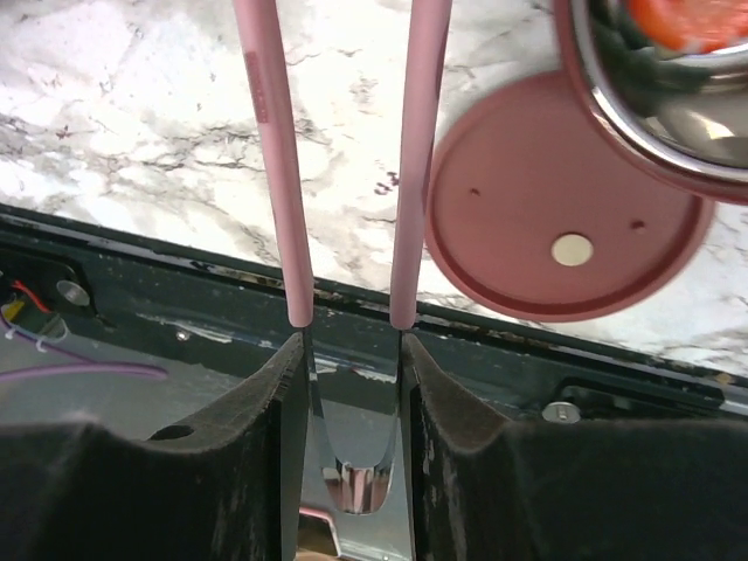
the maroon disc lid seen at (549,228) from gripper fingertips:
0.16 m
